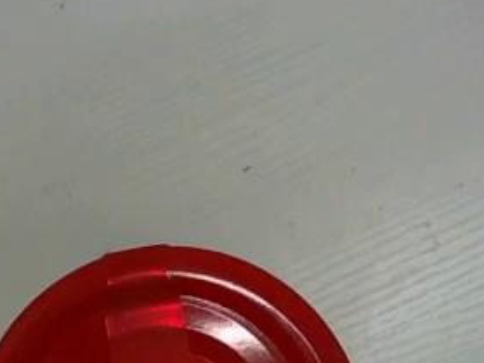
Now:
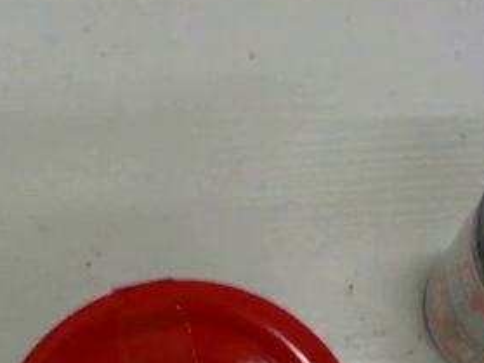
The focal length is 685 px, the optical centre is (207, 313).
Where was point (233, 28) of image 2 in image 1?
out of view
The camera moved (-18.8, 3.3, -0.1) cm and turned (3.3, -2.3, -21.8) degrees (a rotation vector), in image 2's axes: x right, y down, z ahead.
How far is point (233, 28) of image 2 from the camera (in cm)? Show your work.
In image 1: out of view, so can't triangulate
Estimated depth ≈ 29.8 cm
